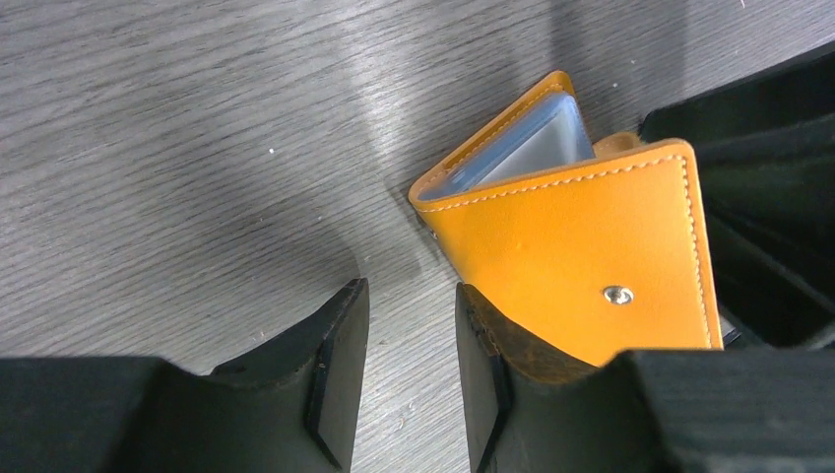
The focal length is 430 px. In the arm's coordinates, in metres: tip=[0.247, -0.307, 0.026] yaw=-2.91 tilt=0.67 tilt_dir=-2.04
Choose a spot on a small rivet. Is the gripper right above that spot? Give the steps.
Small rivet: at (618, 295)
Going straight down, the gripper lands at: (394, 276)
Offset right in the picture ~ 0.049 m
Offset up in the picture ~ 0.008 m (as if seen from straight overhead; perspective puts the point's pixel below the landing spot)
Picture right, in the arm's axes = (cos(yaw), sin(yaw)) = (cos(-2.91), sin(-2.91)) = (-0.973, -0.230)
Picture up, in the arm's axes = (-sin(yaw), cos(yaw)) = (0.230, -0.973)
Move = offset right * picture right + offset up * picture up = 0.049 * (-0.973, -0.230) + 0.008 * (0.230, -0.973) = (-0.046, -0.019) m
Goal = tip + move = (0.247, -0.307) + (-0.046, -0.019) = (0.201, -0.326) m
Distance to move = sqrt((-0.046)**2 + (-0.019)**2) = 0.050 m
Lined up (within 0.02 m)? 0.050 >= 0.02, so no
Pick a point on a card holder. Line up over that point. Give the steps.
Card holder: at (575, 238)
Going straight down, the gripper lands at: (394, 276)
Offset right in the picture ~ 0.036 m
Offset up in the picture ~ 0.026 m
Picture right, in the arm's axes = (cos(yaw), sin(yaw)) = (cos(-2.91), sin(-2.91)) = (-0.973, -0.230)
Picture up, in the arm's axes = (-sin(yaw), cos(yaw)) = (0.230, -0.973)
Move = offset right * picture right + offset up * picture up = 0.036 * (-0.973, -0.230) + 0.026 * (0.230, -0.973) = (-0.029, -0.034) m
Goal = tip + move = (0.247, -0.307) + (-0.029, -0.034) = (0.218, -0.341) m
Distance to move = sqrt((-0.029)**2 + (-0.034)**2) = 0.045 m
Lined up already (within 0.02 m)? 0.045 >= 0.02, so no
